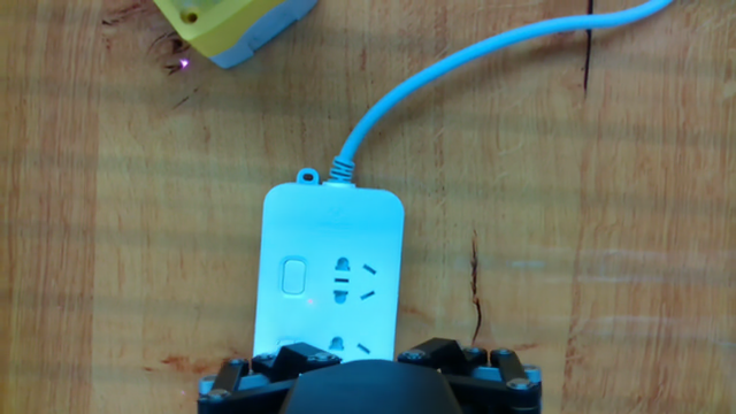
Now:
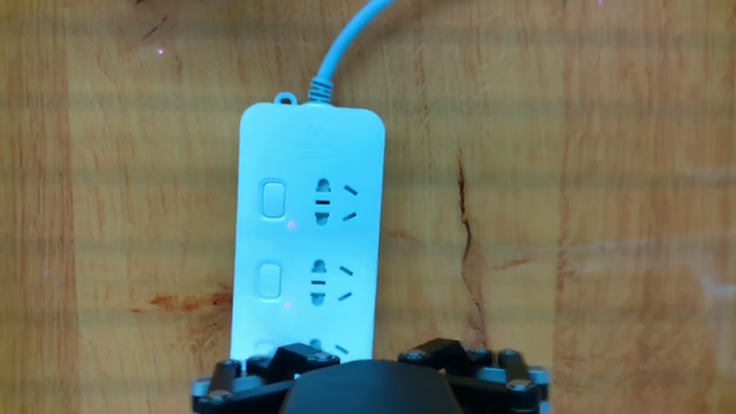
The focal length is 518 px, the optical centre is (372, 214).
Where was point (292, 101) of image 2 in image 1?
[314, 178]
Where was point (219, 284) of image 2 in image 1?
[230, 349]
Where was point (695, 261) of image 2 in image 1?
[702, 355]
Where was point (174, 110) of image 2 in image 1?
[199, 178]
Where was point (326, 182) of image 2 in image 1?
[345, 260]
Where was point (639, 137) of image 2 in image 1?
[653, 230]
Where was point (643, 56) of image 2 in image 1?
[661, 152]
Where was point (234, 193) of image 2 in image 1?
[250, 261]
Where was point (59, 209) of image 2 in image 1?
[81, 266]
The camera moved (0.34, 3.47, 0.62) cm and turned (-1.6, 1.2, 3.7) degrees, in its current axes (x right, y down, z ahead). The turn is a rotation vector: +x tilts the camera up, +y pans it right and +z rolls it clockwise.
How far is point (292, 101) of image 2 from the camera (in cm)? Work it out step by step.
In image 1: (314, 178)
Lens distortion: small
With the camera's turn undone = (314, 178) rotated by (1.6, -1.2, -3.7) degrees = (300, 168)
Shift in y = 168 - 101 = 67 px
Pixels from centre = 168 - 214 = -46 px
Depth = (focal length * move down - pixels from centre * move ahead) / shift = (518 * 3.47 - (-46) * 0.62) / 67 = (1797.46 - (-28.52)) / 67 = 1825.98 / 67 = 27.3 cm
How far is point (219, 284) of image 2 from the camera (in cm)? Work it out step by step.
In image 1: (230, 349)
Lens distortion: small
With the camera's turn undone = (230, 349) rotated by (1.6, -1.2, -3.7) degrees = (228, 344)
Shift in y = 344 - 284 = 60 px
Pixels from centre = 344 - 214 = 130 px
Depth = (focal length * move down - pixels from centre * move ahead) / shift = (518 * 3.47 - 130 * 0.62) / 60 = (1797.46 - 80.6) / 60 = 1716.86 / 60 = 28.6 cm
